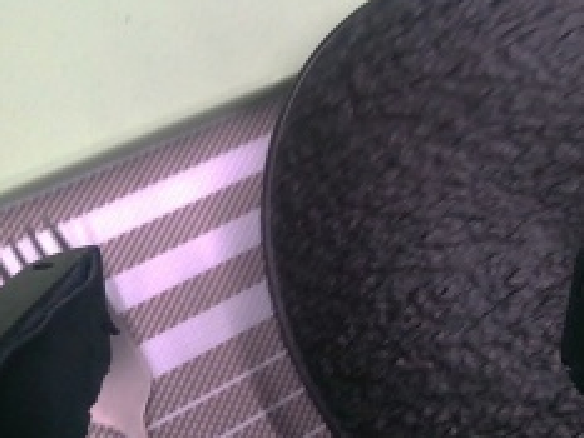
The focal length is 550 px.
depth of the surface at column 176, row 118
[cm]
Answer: 17.9
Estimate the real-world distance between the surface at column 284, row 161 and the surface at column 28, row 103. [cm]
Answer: 8.6
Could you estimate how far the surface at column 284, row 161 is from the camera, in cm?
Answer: 16.5
